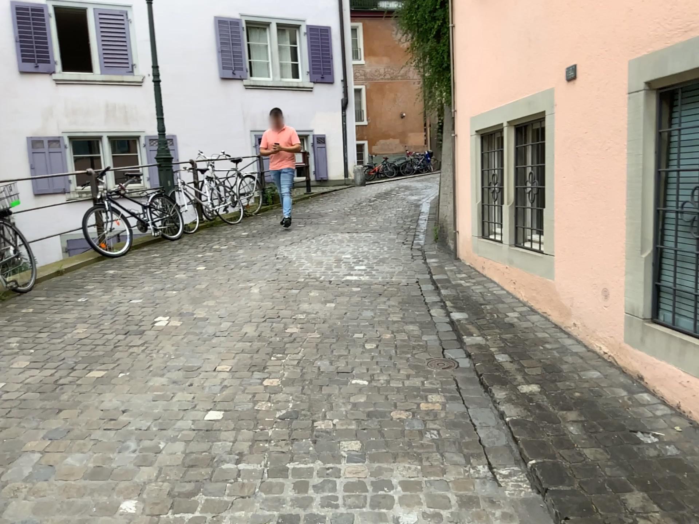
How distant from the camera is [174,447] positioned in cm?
252

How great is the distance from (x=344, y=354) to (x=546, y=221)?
1.63 m

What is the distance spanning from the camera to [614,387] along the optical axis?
2855mm

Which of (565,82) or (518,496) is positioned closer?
(518,496)

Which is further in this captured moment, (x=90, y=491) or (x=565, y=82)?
(x=565, y=82)

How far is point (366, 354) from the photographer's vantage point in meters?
3.55

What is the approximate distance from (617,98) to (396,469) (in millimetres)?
2141

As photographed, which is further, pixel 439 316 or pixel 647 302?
pixel 439 316

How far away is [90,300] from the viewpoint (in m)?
4.83

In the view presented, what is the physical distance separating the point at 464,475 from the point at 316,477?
1.93ft

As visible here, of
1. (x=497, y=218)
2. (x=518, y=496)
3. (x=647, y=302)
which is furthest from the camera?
(x=497, y=218)

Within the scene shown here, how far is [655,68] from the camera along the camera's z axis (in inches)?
103

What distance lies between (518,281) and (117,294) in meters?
3.33

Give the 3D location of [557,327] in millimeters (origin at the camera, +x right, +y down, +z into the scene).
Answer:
(1369, 419, 3719)

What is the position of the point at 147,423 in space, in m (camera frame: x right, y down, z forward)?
(-0.92, 0.76, 2.73)

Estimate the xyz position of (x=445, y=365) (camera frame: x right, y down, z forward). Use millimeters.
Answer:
(584, 596, 3340)

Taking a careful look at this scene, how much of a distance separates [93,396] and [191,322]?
1.26 metres

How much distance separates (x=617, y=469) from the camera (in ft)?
7.30

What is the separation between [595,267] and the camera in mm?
3242

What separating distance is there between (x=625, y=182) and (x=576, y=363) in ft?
3.24

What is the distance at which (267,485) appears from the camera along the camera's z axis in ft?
7.38

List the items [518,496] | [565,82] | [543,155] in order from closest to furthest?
1. [518,496]
2. [565,82]
3. [543,155]

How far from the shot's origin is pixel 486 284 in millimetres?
4938
